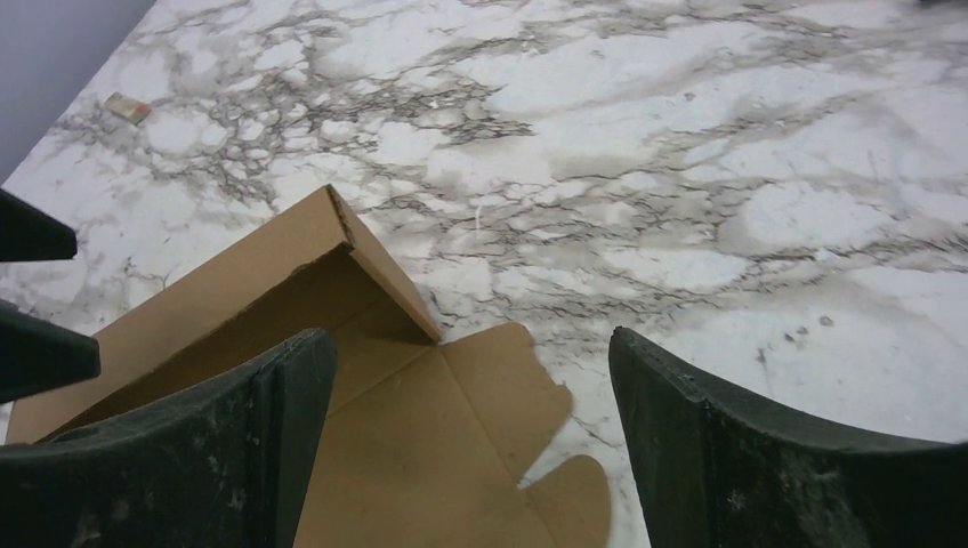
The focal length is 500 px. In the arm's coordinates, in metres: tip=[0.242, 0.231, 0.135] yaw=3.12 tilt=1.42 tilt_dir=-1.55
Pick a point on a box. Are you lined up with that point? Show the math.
Box: pixel (449, 411)
Going straight down, the gripper lands at: (544, 433)
Error right in the picture ~ -0.051 m
Error up in the picture ~ 0.016 m
Picture right, in the arm's axes = (cos(yaw), sin(yaw)) = (cos(3.12), sin(3.12)) = (-1.000, 0.022)
Picture up, in the arm's axes = (-sin(yaw), cos(yaw)) = (-0.022, -1.000)
Move = error right * picture right + error up * picture up = -0.051 * (-1.000, 0.022) + 0.016 * (-0.022, -1.000) = (0.051, -0.017) m
New position = tip + move = (0.242, 0.231) + (0.051, -0.017) = (0.293, 0.214) m
Distance to move = sqrt(0.051**2 + (-0.017)**2) = 0.054 m
Lined up (within 0.02 m)? 0.054 >= 0.02, so no
